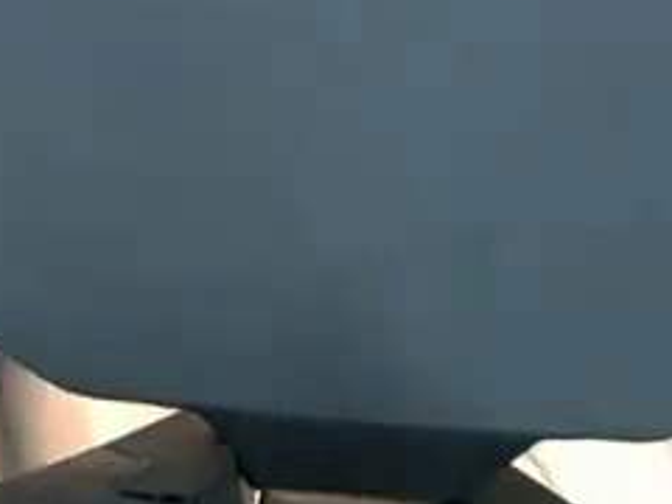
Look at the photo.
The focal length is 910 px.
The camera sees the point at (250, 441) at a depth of 7.6 cm.
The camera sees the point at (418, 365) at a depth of 6.9 cm.
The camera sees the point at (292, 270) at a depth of 6.6 cm.
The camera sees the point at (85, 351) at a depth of 6.8 cm.
